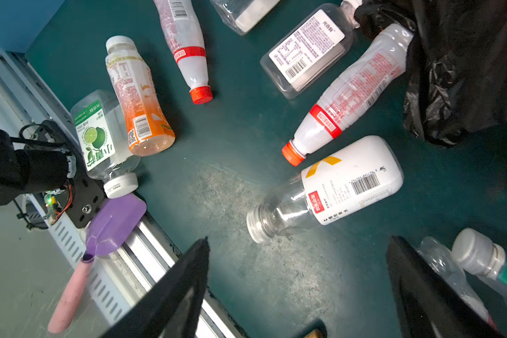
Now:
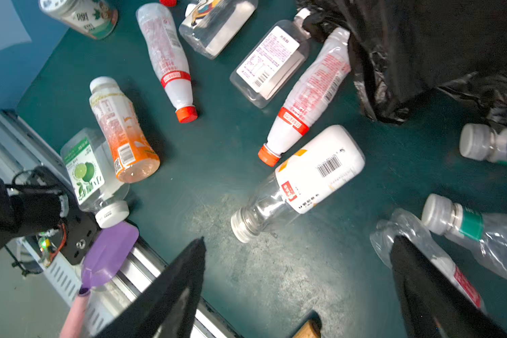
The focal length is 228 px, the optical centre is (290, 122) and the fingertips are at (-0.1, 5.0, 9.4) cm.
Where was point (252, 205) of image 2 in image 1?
[272, 207]
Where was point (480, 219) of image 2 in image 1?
out of view
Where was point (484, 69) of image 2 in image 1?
out of view
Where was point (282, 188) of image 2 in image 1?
[308, 196]
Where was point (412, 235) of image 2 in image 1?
[440, 268]
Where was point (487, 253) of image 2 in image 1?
out of view
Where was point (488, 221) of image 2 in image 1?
out of view
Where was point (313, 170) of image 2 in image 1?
[346, 185]
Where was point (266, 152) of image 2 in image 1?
[291, 150]
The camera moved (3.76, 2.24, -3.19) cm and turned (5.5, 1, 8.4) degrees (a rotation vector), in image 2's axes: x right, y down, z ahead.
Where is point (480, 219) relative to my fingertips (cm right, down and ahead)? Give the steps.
Same point in image 1: out of view, so can't triangulate
Depth ~ 24.5 cm
Right of the camera ~ 20.4 cm
Down from the camera ~ 9.8 cm
From the fingertips = (right, down, depth) - fingertips = (20.4, 9.8, 24.5) - (-0.1, 5.0, 9.4) = (20.5, 4.8, 15.1) cm
Would the fingertips close on that exact spot? no
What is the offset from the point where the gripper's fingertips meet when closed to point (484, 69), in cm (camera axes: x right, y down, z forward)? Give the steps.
Same point in image 1: out of view, so can't triangulate
Depth ~ 19.6 cm
Right of the camera ~ 16.7 cm
Down from the camera ~ -4.3 cm
From the fingertips = (right, down, depth) - fingertips = (16.7, -4.3, 19.6) - (-0.1, 5.0, 9.4) = (16.8, -9.3, 10.2) cm
Would the fingertips close on that exact spot? no
